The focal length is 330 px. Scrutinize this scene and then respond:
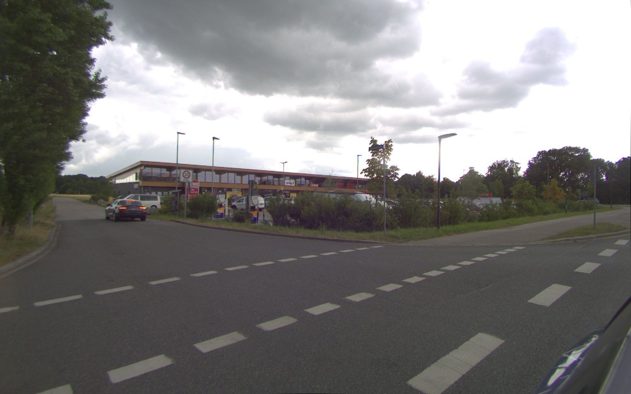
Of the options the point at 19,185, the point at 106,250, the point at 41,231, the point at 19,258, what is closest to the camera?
the point at 19,258

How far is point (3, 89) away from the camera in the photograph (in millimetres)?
9420

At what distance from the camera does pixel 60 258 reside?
27.5 feet

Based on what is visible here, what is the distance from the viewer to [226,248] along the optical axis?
9715 millimetres

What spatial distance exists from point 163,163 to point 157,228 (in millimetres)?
56088

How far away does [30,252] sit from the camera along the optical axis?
8.72 meters

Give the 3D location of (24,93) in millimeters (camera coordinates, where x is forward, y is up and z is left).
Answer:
(10031, 2964, 8817)

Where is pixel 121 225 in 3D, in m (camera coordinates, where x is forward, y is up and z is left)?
(17.26, -1.66, 10.02)

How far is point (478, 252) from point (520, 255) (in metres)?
0.94

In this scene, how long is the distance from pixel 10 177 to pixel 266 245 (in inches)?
326

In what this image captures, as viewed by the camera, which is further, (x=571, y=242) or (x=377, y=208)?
(x=377, y=208)

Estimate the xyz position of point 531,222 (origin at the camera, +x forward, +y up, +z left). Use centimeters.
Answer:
(1989, -171, -1341)

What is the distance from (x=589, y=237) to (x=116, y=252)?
15.4 meters

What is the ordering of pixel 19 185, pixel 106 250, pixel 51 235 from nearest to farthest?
pixel 106 250 < pixel 19 185 < pixel 51 235

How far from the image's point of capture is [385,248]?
9707 millimetres

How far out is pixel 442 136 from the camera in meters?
13.7

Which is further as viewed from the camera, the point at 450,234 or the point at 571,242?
the point at 450,234

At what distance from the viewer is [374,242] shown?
1153 cm

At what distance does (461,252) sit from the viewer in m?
8.56

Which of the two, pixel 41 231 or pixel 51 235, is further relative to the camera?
pixel 41 231

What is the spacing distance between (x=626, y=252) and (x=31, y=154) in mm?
16928

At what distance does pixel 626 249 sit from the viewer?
9.00 meters

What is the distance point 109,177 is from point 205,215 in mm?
45759
